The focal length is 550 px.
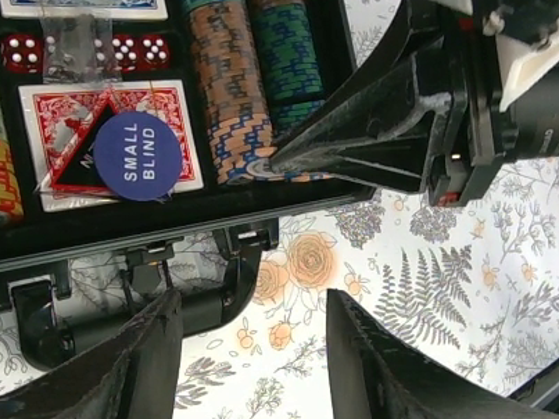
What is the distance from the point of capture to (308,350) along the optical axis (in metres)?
0.37

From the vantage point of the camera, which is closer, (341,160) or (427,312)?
(341,160)

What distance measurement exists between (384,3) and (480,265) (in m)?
0.24

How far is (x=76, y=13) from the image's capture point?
0.29 meters

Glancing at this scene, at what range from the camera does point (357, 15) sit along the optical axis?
1.444 feet

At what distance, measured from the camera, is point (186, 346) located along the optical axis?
12.82 inches

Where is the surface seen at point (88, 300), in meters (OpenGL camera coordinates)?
(-0.107, -0.051, -0.297)

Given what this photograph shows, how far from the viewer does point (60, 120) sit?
278mm

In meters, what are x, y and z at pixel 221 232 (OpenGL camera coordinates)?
(-0.033, -0.013, -0.302)

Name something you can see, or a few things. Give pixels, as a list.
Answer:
- handle (101,329)

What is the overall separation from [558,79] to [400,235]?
23.9 cm

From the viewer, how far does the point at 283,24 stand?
0.34 m

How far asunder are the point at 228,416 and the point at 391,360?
0.873 ft

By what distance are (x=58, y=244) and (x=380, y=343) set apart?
0.634 feet

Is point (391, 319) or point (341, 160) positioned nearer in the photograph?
point (341, 160)

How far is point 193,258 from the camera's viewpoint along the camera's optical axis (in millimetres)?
336

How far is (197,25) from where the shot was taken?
1.044 ft

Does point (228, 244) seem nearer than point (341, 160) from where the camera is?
No
